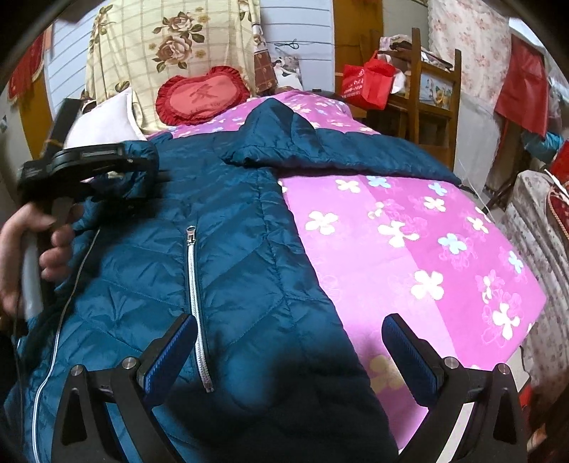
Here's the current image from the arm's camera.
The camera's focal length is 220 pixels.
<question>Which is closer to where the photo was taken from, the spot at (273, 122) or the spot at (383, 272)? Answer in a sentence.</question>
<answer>Comparing how far the spot at (273, 122) and the spot at (383, 272) are from the camera, the nearer is the spot at (383, 272).</answer>
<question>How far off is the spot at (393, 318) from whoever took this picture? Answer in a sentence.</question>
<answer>The distance from the camera to the spot at (393, 318) comes out to 3.9 in.</answer>
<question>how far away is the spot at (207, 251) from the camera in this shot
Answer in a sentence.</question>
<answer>The camera is separated from the spot at (207, 251) by 7.7 in.</answer>
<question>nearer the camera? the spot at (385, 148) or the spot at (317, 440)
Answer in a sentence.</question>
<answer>From the camera's viewpoint, the closer of the spot at (385, 148) and the spot at (317, 440) is the spot at (317, 440).</answer>
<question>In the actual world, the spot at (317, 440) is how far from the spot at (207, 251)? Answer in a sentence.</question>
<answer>The actual distance between the spot at (317, 440) and the spot at (207, 251) is close to 6.9 in.</answer>
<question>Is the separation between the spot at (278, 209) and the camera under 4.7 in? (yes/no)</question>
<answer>No</answer>
